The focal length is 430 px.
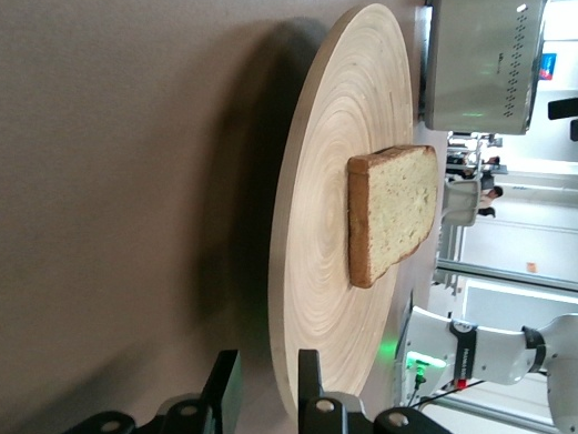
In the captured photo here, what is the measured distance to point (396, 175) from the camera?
1.276 feet

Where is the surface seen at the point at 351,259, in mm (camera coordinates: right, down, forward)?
(55, 37, 377)

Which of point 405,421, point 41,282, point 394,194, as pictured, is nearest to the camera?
point 405,421

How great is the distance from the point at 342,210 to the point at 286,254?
167mm

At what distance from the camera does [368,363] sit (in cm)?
42.9

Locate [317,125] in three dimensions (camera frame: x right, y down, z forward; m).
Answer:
(0.018, -0.056, 0.264)

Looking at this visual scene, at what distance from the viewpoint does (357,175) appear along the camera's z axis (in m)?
0.347

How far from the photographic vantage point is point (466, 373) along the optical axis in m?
0.874

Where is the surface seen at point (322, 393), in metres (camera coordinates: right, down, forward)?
(0.010, 0.055, 0.134)

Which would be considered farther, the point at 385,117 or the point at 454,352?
the point at 454,352

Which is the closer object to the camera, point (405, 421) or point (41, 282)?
point (405, 421)

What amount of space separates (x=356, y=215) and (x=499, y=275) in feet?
4.377

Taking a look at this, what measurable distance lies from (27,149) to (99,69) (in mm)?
37

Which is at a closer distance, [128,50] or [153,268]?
[128,50]

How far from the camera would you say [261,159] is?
24.8 cm

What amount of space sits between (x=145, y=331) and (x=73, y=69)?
103mm

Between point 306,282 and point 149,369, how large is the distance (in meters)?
0.125

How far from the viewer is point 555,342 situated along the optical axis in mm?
846

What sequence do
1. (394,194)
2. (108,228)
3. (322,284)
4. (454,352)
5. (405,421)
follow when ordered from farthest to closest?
(454,352) > (394,194) > (322,284) > (108,228) > (405,421)

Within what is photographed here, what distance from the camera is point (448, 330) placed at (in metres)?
0.898

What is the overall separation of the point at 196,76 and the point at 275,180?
9.6 centimetres

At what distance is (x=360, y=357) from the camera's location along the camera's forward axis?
1.333 feet

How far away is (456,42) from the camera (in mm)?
680
